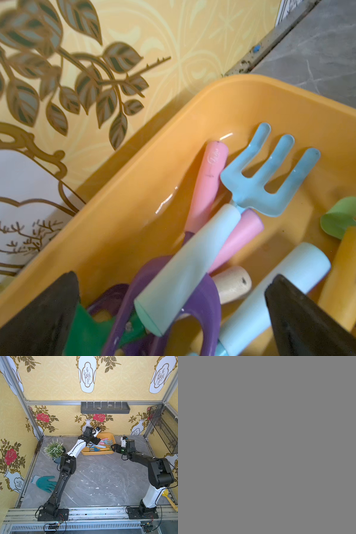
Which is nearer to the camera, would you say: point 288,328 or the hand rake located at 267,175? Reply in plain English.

Point 288,328 is closer.

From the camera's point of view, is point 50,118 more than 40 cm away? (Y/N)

N

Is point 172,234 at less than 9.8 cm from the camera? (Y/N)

N

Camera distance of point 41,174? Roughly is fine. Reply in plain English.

About 18 cm.

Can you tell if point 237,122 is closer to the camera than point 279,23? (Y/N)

Y

